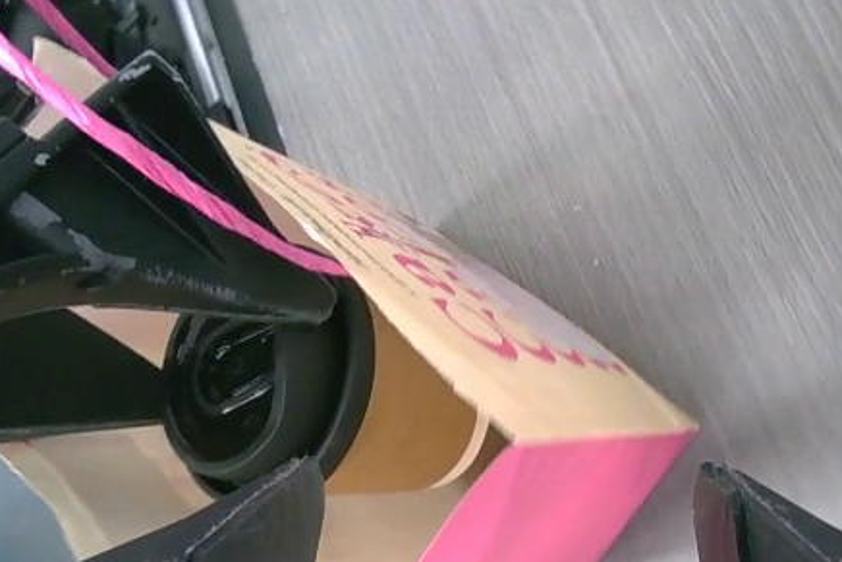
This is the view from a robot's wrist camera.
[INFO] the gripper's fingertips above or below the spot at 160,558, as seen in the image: above
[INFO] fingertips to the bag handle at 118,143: 4.5 in
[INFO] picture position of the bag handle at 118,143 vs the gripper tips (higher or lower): higher
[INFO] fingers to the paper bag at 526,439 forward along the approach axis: 1.0 in
